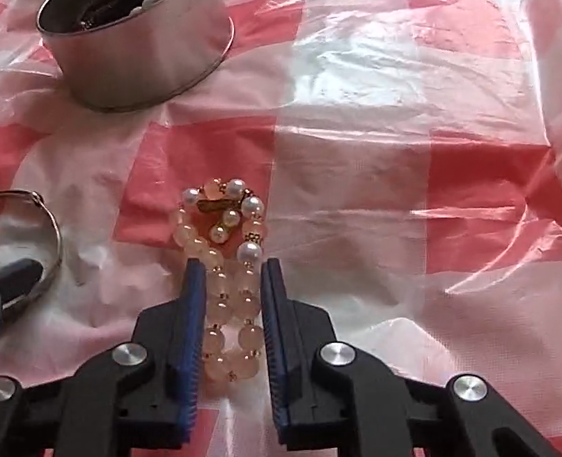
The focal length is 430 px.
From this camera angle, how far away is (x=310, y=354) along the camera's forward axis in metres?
0.09

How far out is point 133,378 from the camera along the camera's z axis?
7.5 centimetres

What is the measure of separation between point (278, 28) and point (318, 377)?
0.574 ft

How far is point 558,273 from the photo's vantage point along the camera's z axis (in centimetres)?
11.7

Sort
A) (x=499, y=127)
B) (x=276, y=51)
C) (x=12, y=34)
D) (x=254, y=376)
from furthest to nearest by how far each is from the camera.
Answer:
(x=12, y=34), (x=276, y=51), (x=499, y=127), (x=254, y=376)

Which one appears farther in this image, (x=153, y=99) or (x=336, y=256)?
(x=153, y=99)

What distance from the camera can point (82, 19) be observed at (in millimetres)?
211

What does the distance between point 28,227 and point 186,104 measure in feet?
0.28

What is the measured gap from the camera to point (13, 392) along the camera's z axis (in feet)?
0.21

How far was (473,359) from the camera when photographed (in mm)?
115

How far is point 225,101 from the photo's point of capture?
17.1 cm

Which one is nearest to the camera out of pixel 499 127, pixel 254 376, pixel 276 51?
pixel 254 376

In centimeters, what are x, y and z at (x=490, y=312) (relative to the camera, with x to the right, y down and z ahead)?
(6.5, 2.8, 12.1)

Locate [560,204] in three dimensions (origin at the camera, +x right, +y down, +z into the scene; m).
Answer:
(0.099, -0.005, 0.128)

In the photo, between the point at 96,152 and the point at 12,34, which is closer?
the point at 96,152

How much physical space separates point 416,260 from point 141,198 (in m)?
0.10

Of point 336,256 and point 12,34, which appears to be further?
point 12,34

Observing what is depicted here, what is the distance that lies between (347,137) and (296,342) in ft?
0.29

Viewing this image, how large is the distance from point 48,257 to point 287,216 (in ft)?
0.30

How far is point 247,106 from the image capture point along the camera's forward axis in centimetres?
16.6

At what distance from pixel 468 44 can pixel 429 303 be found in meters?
0.13

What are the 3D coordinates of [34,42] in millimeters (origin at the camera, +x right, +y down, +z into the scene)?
(-155, -114, 220)

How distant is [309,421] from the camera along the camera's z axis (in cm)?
7.2
